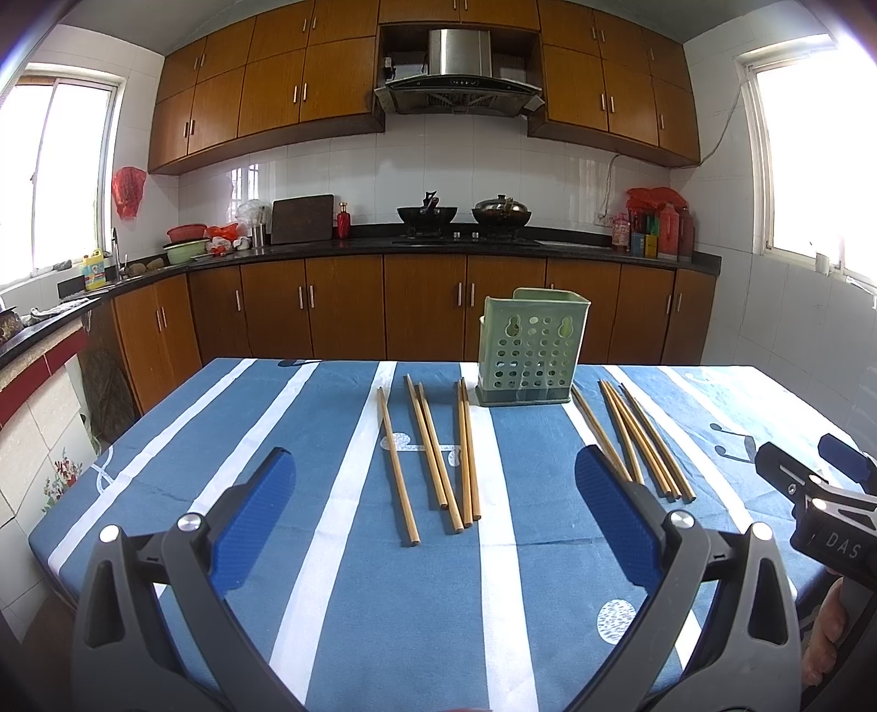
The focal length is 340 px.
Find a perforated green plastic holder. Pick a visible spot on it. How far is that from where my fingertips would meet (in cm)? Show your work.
Where the fingertips would meet: pixel (436, 445), depth ~ 13.1 cm
Perforated green plastic holder: pixel (531, 332), depth ~ 40.2 cm
Ahead = object depth - fingertip depth = 40.2 - 13.1 = 27.1 cm
Right of the fingertips ~ 11.5 cm
Down from the fingertips ~ -6.5 cm
Total distance = sqrt(ahead**2 + right**2 + down**2) = sqrt(27.1**2 + 11.5**2 + (-6.5)**2) = 30.1 cm
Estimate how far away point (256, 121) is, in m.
1.354
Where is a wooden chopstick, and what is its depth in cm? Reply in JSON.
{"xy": [382, 398], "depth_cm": 44.8}
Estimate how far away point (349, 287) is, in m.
1.536
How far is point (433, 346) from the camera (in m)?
1.657
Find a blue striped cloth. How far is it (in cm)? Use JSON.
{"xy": [504, 614], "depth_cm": 17.5}
